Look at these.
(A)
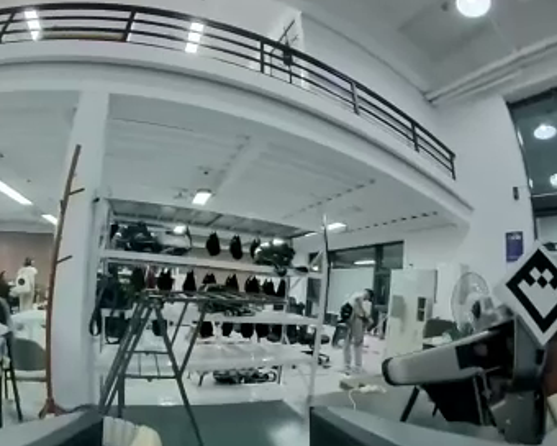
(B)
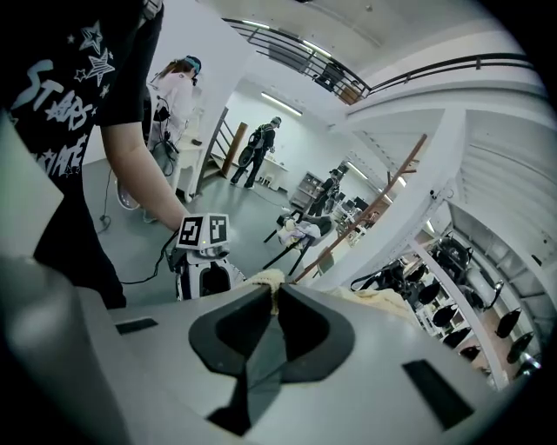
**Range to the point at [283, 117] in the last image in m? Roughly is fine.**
3.5 m

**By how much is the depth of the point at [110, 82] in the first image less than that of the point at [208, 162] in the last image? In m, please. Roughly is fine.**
0.9 m

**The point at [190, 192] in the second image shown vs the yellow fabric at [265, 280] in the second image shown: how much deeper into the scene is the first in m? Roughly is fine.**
1.5 m

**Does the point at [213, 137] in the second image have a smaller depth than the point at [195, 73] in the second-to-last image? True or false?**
true

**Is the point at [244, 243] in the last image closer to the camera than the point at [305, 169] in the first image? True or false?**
true

